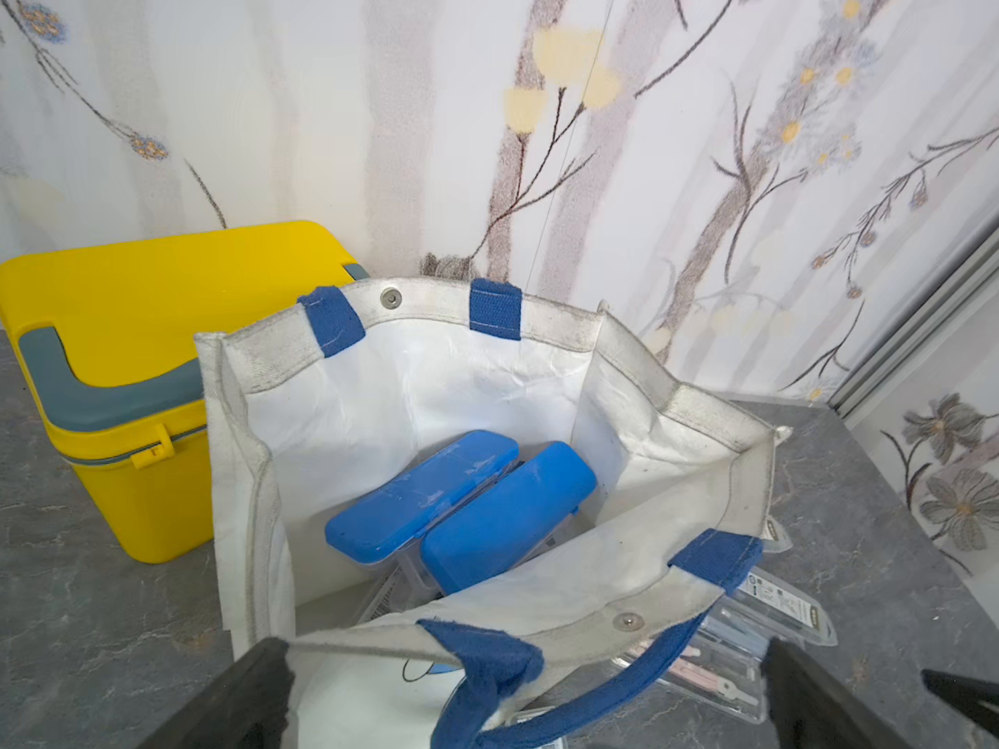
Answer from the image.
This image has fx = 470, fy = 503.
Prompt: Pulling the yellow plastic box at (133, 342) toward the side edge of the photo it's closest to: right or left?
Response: left

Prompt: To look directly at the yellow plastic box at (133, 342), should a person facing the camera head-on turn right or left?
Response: right

